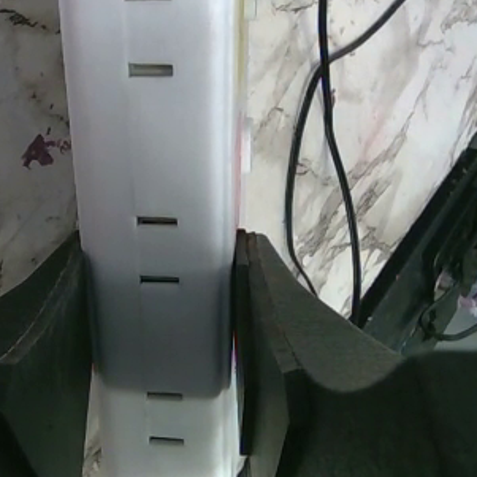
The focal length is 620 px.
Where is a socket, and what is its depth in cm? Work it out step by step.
Location: (156, 97)
Edges: (73, 161), (236, 156)
Size in the image = √((236 − 73)² + (161 − 156)²) = 163 px
Actual size ≈ 3.1 cm
Depth = focal length × actual size ÷ size in the image = 620 × 3.1 ÷ 163 = 11.8 cm
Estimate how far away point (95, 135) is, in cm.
11.5
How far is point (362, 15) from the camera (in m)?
0.278
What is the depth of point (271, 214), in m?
0.261
